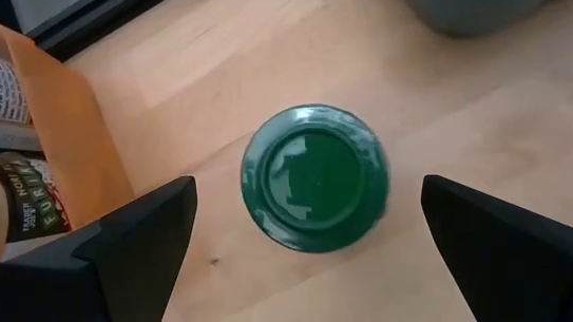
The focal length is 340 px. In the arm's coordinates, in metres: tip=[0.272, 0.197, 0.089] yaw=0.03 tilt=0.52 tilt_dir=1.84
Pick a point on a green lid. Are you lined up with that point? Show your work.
Green lid: at (313, 176)
Spot straight below the gripper: (305, 194)
Error right in the picture: about 0.003 m
Error up in the picture: about 0.005 m
Picture right, in the arm's axes = (cos(yaw), sin(yaw)) = (cos(0.03), sin(0.03)) = (1.000, 0.030)
Picture up, in the arm's axes = (-sin(yaw), cos(yaw)) = (-0.030, 1.000)
Move = error right * picture right + error up * picture up = 0.003 * (1.000, 0.030) + 0.005 * (-0.030, 1.000) = (0.003, 0.005) m
Target = tip + move = (0.272, 0.197) + (0.003, 0.005) = (0.275, 0.202) m
Distance to move = sqrt(0.003^2 + 0.005^2) = 0.006 m
Lined up (within 0.02 m)? 0.006 < 0.02, so yes
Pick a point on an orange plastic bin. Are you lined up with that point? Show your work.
Orange plastic bin: at (61, 143)
Spot straight below the gripper: (305, 194)
Error right in the picture: about -0.130 m
Error up in the picture: about 0.026 m
Picture right, in the arm's axes = (cos(yaw), sin(yaw)) = (cos(0.03), sin(0.03)) = (1.000, 0.030)
Picture up, in the arm's axes = (-sin(yaw), cos(yaw)) = (-0.030, 1.000)
Move = error right * picture right + error up * picture up = -0.130 * (1.000, 0.030) + 0.026 * (-0.030, 1.000) = (-0.131, 0.022) m
Target = tip + move = (0.272, 0.197) + (-0.131, 0.022) = (0.141, 0.219) m
Distance to move = sqrt((-0.131)^2 + 0.022^2) = 0.133 m
Lined up (within 0.02 m)? 0.133 >= 0.02, so no
